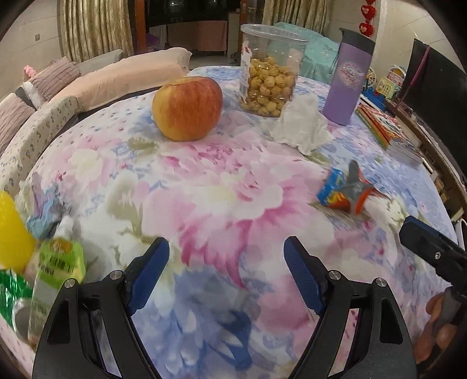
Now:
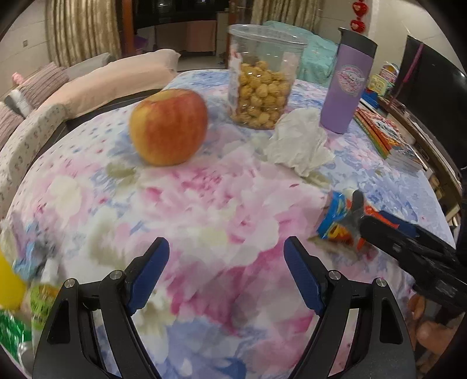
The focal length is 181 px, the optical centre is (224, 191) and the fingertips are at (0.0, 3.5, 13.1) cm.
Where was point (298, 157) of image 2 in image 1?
[300, 137]
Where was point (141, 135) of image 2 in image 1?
[164, 111]
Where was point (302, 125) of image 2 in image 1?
[304, 109]
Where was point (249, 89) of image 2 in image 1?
[258, 80]
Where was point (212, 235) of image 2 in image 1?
[224, 193]
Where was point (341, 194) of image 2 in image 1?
[340, 171]
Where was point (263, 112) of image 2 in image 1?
[271, 101]
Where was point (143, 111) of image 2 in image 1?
[166, 91]
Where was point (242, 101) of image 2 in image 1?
[252, 91]
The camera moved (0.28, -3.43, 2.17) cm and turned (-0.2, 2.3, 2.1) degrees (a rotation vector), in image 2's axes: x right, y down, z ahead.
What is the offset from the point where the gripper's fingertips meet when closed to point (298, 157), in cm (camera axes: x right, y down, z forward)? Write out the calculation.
In image 1: (300, 137)
Lens distortion: too large to triangulate
Depth by eye ≈ 19.0 cm
Right of the camera ≈ 8.3 cm
Down from the camera ≈ -3.8 cm
From the fingertips = (right, down, depth) - fingertips = (8.3, -3.8, 19.0) - (0.0, 3.5, 13.1) = (8.3, -7.3, 5.9) cm
If I closed now, would that point be between the fingertips? no
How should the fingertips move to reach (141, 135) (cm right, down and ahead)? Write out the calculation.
In image 1: (164, 111)
Lens distortion: too large to triangulate
Depth by eye ≈ 15.4 cm
Right of the camera ≈ -7.9 cm
Down from the camera ≈ -5.4 cm
From the fingertips = (right, down, depth) - fingertips = (-7.9, -5.4, 15.4) - (0.0, 3.5, 13.1) = (-7.9, -8.9, 2.3) cm
If I closed now, would that point be between the fingertips? no
